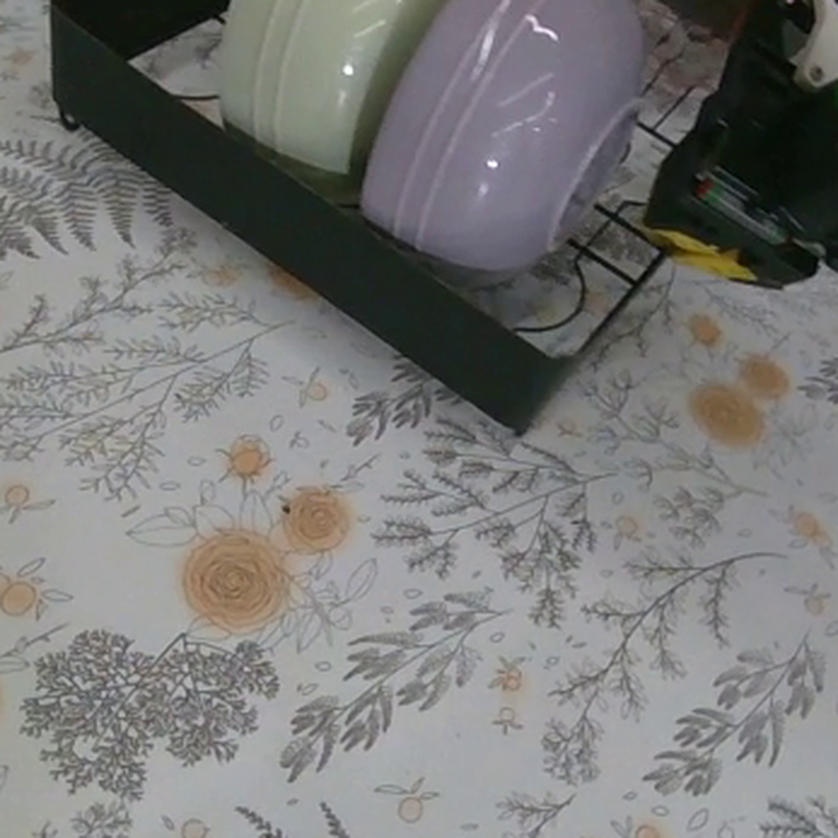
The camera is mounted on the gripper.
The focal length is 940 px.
What's the approach distance from the fingertips to the lavender bowl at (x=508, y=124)? Tell me briefly.
Around 11.4 in forward.

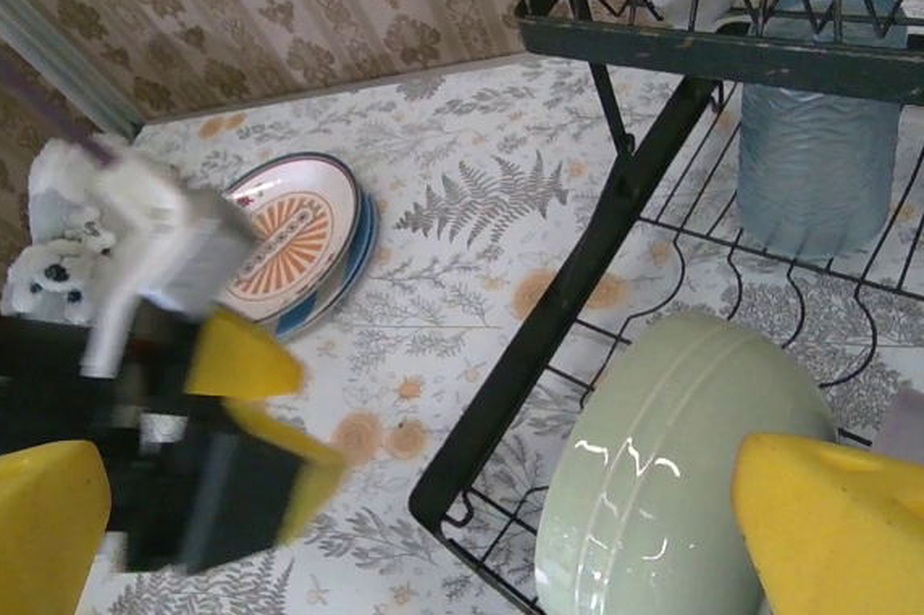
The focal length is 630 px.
What's the approach distance from the fingertips to the green bowl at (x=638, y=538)? Tell me briefly.
Around 3.4 in forward.

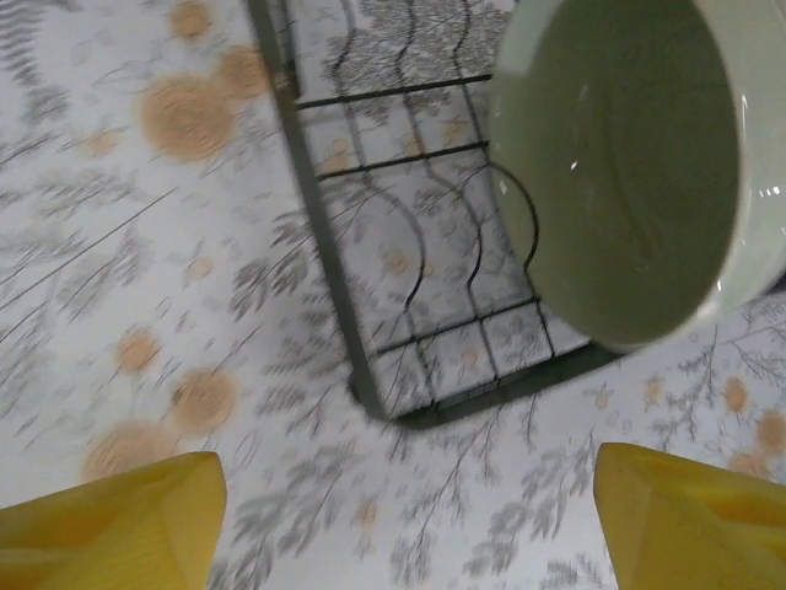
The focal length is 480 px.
What's the approach distance from the fingertips to the pale green bowl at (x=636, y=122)? Tell me briefly.
Around 5.7 in forward.

